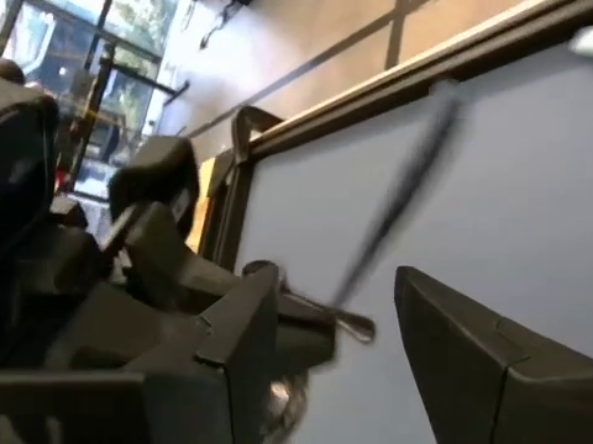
Is the surface at [230, 72] farther from the camera than the surface at [500, 234], or is it the other way around?
Answer:
The surface at [230, 72]
What's the camera's distance to the surface at [451, 32]?
Answer:
~150.4 centimetres
Tell me which of the surface at [562, 301] and the surface at [512, 98] is more distant from the lens.
Answer:
The surface at [512, 98]
Measure the surface at [500, 234] to the surface at [562, 301], straight line.
Answer:
~4.8 centimetres
Ranking the surface at [40, 28] and the surface at [320, 252] by distance from the camera, which comes out farther?
Answer:
The surface at [40, 28]
